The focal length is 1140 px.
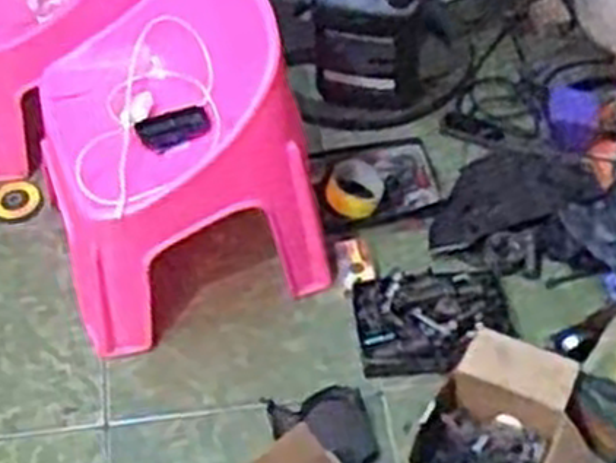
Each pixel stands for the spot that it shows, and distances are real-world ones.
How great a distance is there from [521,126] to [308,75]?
37.9 centimetres

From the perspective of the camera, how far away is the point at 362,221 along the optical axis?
1.816 metres

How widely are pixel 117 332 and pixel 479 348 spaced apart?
0.512 meters

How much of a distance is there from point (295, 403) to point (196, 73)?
1.652 ft

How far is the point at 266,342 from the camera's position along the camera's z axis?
5.618ft

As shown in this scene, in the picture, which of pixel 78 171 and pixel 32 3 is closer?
pixel 78 171

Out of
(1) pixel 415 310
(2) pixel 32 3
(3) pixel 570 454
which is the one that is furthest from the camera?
(2) pixel 32 3

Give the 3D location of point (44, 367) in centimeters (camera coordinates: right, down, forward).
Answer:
(-39.3, 20.4, 168.0)

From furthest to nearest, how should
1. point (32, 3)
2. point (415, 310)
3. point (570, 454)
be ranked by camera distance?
1. point (32, 3)
2. point (415, 310)
3. point (570, 454)

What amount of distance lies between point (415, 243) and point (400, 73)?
0.973ft

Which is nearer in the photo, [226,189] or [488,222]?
[226,189]

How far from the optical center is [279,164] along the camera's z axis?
5.231 feet

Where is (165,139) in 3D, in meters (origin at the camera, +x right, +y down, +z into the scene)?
(-0.210, -0.136, 1.671)

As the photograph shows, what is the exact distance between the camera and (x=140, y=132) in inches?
66.03

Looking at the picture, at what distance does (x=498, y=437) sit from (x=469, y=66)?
74.8 cm

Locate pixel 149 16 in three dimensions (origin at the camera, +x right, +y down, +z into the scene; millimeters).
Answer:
(-235, -320, 1671)

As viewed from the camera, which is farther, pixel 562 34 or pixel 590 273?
pixel 562 34

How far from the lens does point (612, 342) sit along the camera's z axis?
1.570 m

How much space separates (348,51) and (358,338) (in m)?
0.494

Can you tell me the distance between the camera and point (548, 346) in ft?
5.191

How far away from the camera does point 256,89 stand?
5.240 ft

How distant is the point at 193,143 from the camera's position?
1635mm

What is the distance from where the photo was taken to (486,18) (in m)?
2.224
